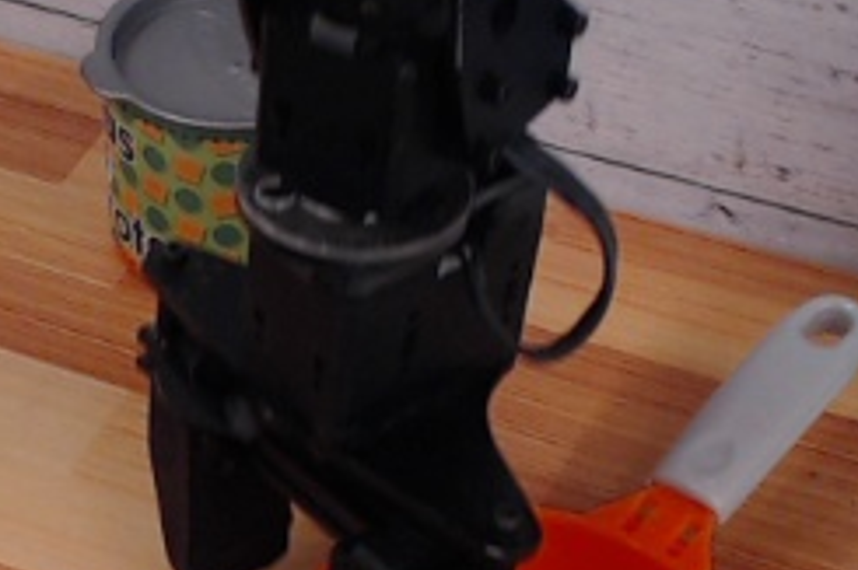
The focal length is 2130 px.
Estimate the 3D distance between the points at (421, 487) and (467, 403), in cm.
2.5
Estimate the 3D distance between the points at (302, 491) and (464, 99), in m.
0.096
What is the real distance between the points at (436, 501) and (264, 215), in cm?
5.8
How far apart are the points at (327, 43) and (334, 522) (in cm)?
9.9
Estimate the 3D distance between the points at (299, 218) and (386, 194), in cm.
1.5
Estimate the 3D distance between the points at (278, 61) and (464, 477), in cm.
8.0
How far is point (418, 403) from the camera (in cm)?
38.3
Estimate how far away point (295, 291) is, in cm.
36.5
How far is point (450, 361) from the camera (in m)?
0.381
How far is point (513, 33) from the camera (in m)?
0.332
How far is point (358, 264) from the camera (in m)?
0.346
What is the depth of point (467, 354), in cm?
38.3
